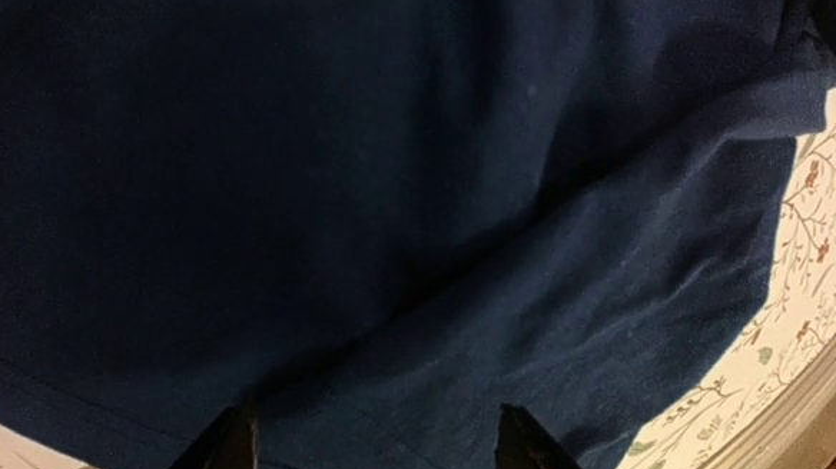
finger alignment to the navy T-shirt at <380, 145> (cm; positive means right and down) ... +0.1, -5.0
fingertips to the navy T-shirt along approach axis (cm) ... 3.6
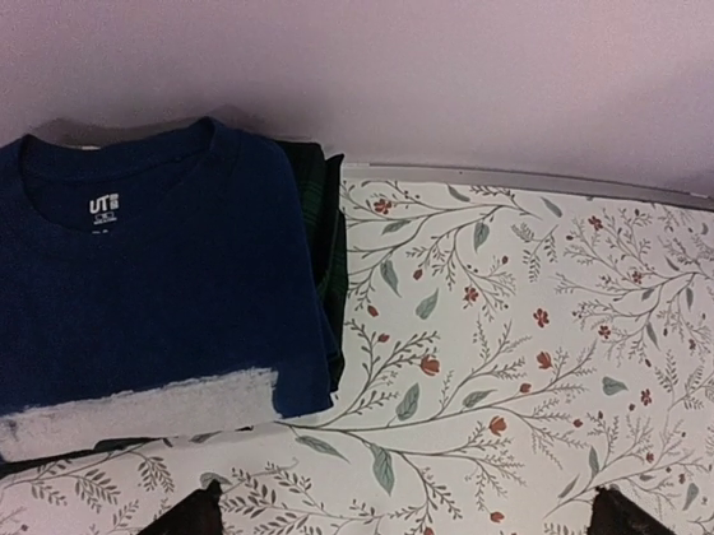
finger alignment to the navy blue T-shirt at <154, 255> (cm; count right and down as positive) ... -14.5, -1.4
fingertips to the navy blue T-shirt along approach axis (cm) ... 15.0
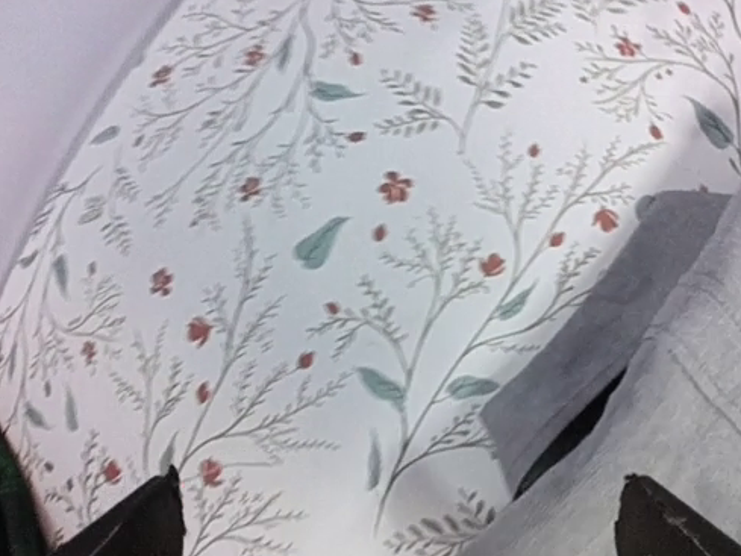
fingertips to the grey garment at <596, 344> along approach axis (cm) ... 9.5
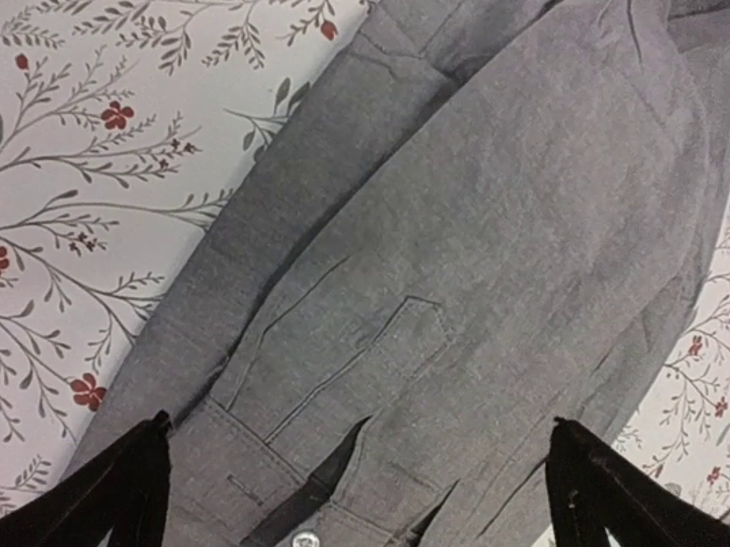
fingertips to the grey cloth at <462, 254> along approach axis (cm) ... 12.4
